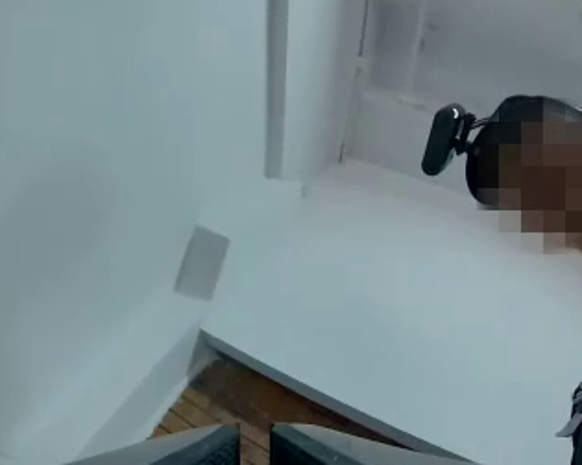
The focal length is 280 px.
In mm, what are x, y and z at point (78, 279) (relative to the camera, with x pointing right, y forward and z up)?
(-481, 522, -89)

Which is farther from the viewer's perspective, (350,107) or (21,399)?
(350,107)

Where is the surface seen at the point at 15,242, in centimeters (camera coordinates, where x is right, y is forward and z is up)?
(-49.9, 37.5, 0.7)

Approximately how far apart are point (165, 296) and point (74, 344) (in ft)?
1.076

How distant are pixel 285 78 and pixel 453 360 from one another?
1.126 metres

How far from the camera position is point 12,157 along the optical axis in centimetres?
34.5

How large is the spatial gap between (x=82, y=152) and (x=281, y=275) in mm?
733

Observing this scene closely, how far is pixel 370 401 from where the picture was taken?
2.153ft

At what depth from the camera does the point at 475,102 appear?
63.17 inches

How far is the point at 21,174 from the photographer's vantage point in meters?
0.367

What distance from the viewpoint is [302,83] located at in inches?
44.94

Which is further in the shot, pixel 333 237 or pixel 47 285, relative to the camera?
pixel 333 237

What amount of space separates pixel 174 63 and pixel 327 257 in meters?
0.830

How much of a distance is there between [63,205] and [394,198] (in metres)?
1.535

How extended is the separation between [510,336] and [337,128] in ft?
4.619

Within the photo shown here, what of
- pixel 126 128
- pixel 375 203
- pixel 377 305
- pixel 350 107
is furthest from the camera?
pixel 350 107

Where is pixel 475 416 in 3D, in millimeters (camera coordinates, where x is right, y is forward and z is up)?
(556, 630, -498)

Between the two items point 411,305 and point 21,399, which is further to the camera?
point 411,305

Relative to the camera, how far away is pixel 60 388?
49.1cm

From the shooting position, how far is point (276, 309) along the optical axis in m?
0.883

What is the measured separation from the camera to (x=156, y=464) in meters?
0.056

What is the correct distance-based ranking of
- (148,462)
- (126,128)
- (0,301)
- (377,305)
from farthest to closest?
(377,305)
(126,128)
(0,301)
(148,462)

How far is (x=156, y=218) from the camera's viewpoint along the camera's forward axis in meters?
0.716
